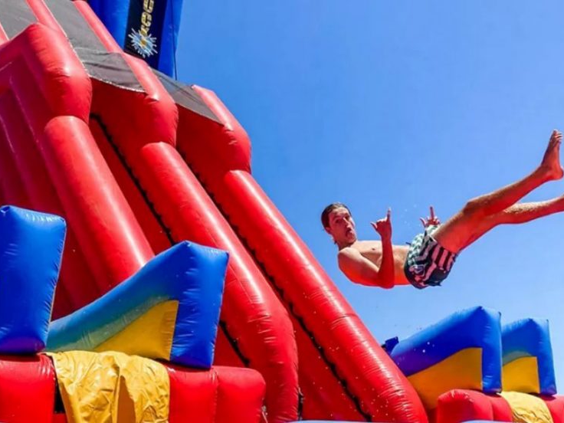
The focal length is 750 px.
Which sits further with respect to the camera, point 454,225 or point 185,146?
point 185,146

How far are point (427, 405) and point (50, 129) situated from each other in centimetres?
237

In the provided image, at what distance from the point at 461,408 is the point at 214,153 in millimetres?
2178

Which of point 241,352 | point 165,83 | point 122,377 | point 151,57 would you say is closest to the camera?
point 122,377

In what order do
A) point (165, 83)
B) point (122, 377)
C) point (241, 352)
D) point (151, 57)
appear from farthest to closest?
point (151, 57), point (165, 83), point (241, 352), point (122, 377)

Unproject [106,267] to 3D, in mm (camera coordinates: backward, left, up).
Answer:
(-3321, 781, -251)

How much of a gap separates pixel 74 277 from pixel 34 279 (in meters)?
1.28

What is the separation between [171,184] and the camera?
4.02m

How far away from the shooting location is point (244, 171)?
4646 mm

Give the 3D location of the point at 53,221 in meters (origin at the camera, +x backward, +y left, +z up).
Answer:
(-2.40, 0.74, -0.03)

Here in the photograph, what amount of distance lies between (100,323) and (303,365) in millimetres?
1385

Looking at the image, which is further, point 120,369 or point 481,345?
point 481,345

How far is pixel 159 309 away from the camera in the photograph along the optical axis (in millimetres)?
2706

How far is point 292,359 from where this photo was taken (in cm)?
338

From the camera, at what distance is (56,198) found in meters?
3.62

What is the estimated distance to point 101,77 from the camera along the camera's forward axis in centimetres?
420

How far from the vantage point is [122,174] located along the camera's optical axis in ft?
14.2

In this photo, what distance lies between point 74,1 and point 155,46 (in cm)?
105

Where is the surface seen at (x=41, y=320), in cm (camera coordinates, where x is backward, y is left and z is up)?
(-231, 74, -34)

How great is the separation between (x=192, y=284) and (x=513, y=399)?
6.73ft

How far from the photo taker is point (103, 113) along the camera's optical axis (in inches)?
173

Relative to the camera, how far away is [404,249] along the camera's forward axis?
4270 millimetres

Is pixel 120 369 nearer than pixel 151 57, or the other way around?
pixel 120 369
